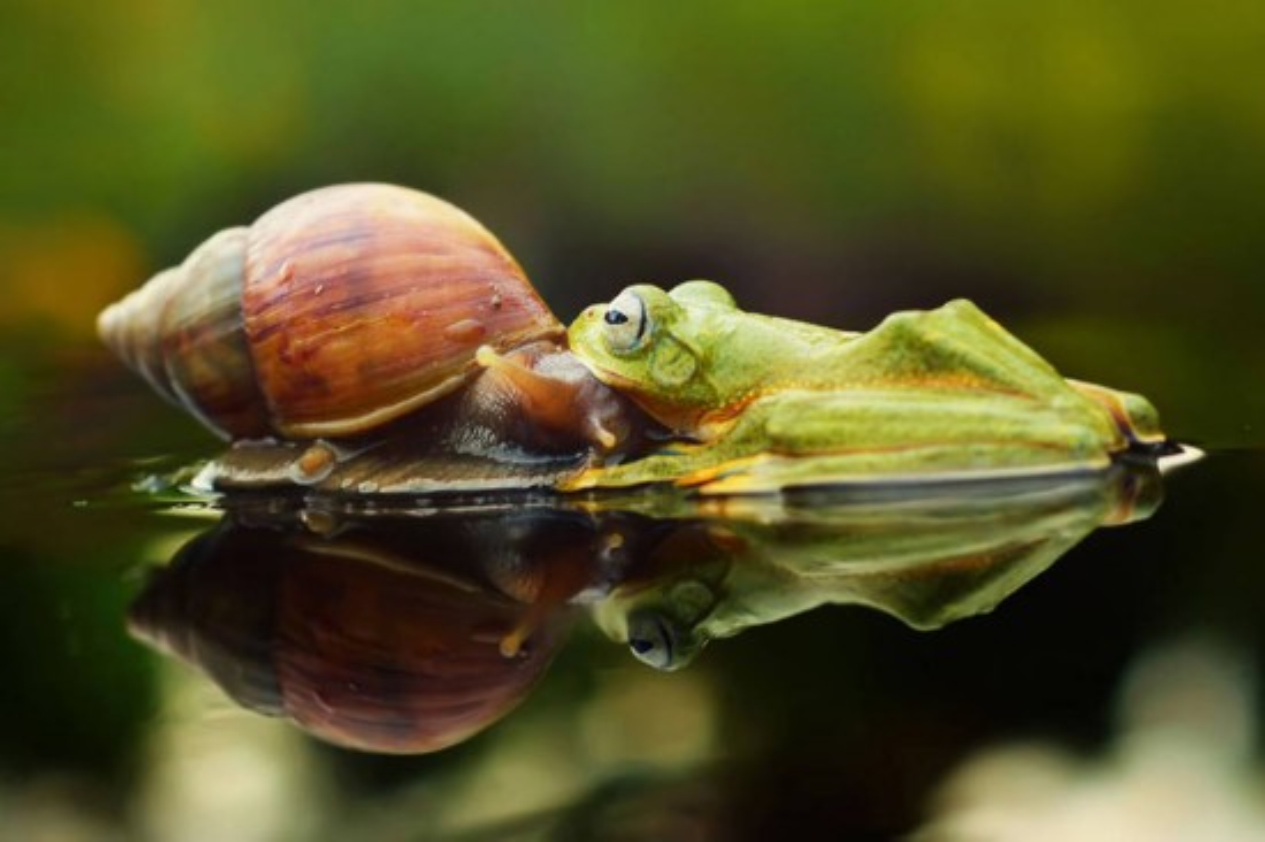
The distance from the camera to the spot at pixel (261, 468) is 367mm.
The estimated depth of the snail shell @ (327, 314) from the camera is 356mm.
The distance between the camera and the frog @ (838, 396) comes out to 332mm.
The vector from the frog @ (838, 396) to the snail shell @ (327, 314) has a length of 75mm.
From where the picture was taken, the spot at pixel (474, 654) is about 277mm away.
